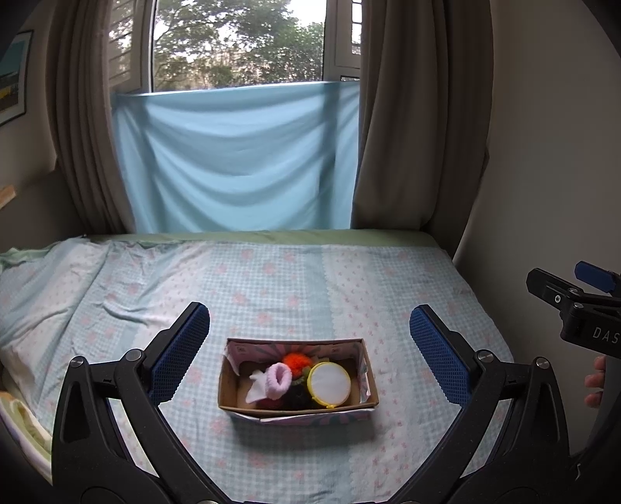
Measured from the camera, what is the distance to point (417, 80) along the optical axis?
662mm

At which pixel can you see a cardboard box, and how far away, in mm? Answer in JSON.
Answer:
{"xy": [365, 372], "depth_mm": 459}

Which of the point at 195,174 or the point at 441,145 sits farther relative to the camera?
the point at 195,174

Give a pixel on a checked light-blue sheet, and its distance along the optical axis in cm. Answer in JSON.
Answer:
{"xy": [271, 287], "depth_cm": 75.7}

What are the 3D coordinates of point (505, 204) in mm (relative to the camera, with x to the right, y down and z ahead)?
(771, -134, 711)

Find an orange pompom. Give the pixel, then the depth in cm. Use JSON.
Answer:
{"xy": [297, 361], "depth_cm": 47.1}

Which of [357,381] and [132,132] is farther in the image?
[132,132]

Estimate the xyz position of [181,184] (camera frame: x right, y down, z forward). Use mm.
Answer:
(-668, -279, 1077)

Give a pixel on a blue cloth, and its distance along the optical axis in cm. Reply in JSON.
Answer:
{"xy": [236, 159], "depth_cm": 104.1}

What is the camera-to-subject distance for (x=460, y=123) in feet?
2.51

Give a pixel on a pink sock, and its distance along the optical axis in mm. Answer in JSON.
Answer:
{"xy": [277, 382], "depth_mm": 413}

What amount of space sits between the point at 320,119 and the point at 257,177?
0.40 m

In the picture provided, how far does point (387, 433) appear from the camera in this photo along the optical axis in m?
0.38

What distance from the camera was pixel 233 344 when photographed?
492 millimetres

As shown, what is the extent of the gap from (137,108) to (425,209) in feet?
4.82

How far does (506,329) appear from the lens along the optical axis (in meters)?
0.66

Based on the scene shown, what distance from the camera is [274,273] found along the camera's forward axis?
2.634 feet

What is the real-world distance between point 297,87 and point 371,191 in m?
0.56

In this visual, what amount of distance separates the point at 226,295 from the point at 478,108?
1203 millimetres

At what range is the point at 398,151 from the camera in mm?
849

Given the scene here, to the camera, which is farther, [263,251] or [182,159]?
[182,159]

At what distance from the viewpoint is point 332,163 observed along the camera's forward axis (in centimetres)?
109.8

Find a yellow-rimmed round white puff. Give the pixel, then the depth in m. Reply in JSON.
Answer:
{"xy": [328, 386], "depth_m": 0.440}
